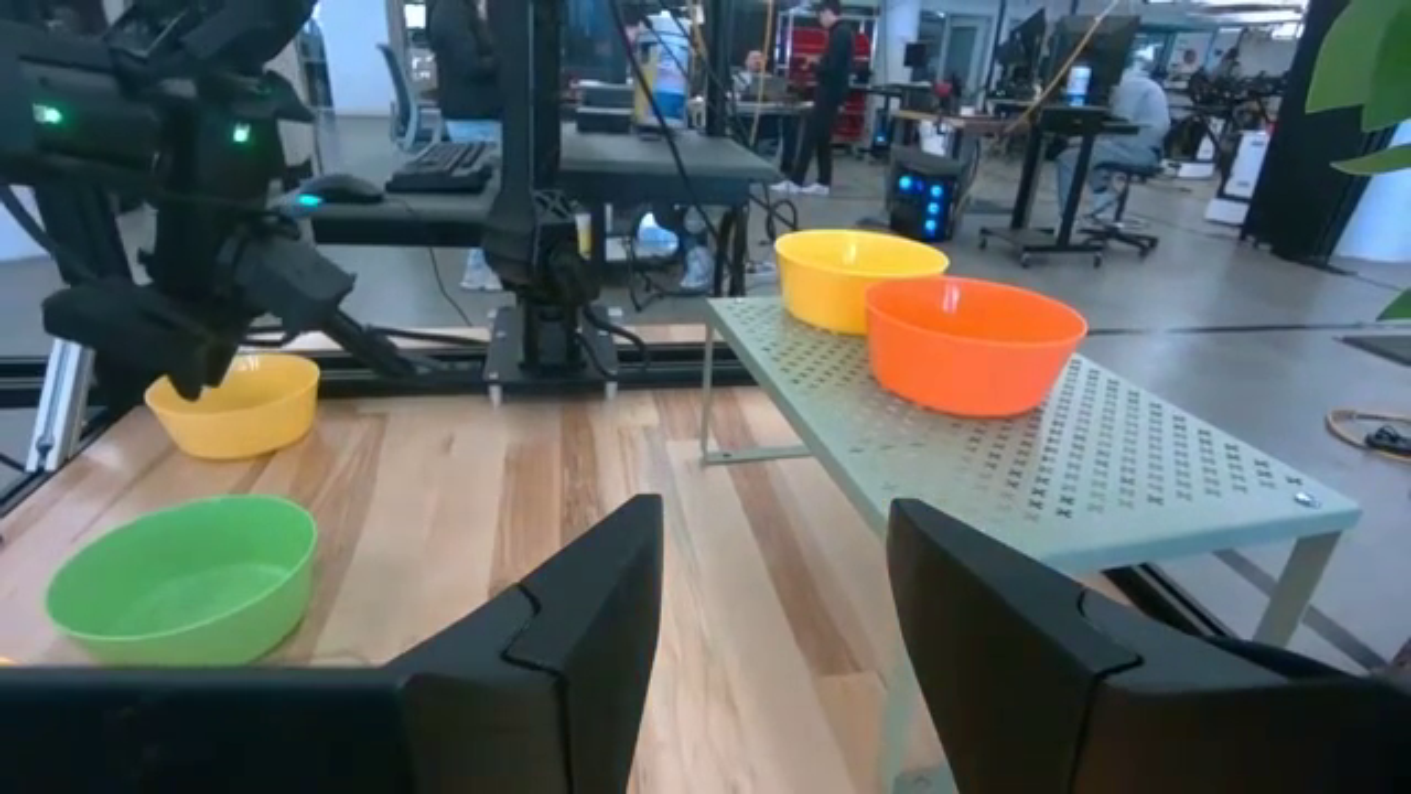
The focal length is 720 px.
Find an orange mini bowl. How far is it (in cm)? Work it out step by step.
Pixel: (973, 371)
Opposite edges: (869, 347), (1076, 347)
Size in the image = 1076 - 869 = 207 px
True size ≈ 10.2 cm
Distance = focal length * true size / size in the image = 720 * 10.2 / 207 = 35.5 cm
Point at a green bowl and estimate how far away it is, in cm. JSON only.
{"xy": [184, 592], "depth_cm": 41.3}
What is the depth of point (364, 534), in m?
0.477
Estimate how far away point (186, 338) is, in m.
0.406
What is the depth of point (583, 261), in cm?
65.9
